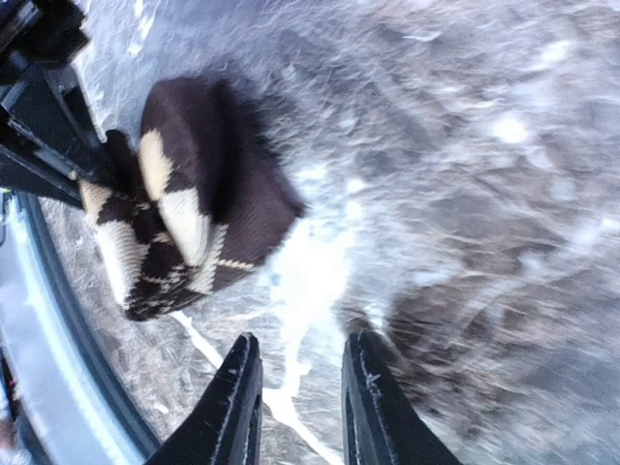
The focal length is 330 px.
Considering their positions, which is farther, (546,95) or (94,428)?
(94,428)

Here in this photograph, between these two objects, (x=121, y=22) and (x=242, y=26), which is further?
(x=121, y=22)

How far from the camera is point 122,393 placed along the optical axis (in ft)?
0.65

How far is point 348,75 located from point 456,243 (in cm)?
6.5

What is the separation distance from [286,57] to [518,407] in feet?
0.49

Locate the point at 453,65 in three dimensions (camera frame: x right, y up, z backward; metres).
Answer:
(0.047, 0.052, -0.086)

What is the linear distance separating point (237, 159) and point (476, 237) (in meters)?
0.09

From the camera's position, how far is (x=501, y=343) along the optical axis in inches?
3.33

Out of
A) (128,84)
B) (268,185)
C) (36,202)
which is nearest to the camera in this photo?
(268,185)

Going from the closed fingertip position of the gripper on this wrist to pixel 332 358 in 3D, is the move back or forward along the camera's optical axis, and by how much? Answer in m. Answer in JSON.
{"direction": "forward", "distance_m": 0.033}

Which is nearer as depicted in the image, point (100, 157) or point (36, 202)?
point (100, 157)

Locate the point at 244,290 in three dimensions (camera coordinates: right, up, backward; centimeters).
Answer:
(-2.2, -2.3, -13.1)

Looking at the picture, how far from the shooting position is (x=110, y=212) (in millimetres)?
125

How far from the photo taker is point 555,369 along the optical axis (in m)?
0.07

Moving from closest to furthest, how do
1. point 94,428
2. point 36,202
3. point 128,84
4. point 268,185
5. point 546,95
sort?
point 546,95 < point 268,185 < point 128,84 < point 94,428 < point 36,202

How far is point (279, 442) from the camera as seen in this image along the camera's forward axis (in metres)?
0.13

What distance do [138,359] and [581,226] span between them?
22.6cm

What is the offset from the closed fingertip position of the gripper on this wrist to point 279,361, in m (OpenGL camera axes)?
(-0.009, -0.021, -0.045)

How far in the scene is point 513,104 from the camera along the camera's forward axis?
0.08 m

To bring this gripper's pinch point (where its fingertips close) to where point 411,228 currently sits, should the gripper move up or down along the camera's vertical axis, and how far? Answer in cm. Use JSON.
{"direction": "up", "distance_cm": 3.2}

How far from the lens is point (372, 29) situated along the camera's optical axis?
0.318ft

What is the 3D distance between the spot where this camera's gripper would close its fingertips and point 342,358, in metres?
0.04

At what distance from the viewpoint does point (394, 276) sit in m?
0.10

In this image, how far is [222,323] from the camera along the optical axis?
0.14m

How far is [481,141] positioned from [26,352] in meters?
0.57

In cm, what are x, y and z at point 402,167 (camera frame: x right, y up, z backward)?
(3.1, 2.0, -9.7)
